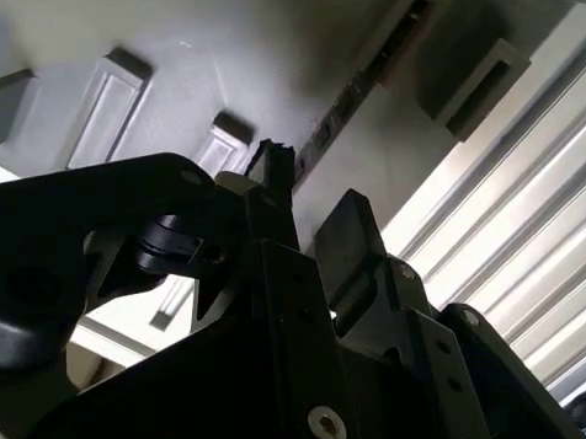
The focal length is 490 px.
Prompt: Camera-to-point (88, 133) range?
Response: About 0.197m

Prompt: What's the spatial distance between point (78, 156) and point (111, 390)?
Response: About 0.158m

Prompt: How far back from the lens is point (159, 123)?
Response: About 0.199m

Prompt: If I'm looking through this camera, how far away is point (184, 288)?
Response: About 0.249m

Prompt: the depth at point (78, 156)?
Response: About 0.201m

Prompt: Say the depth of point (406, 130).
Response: About 0.200m

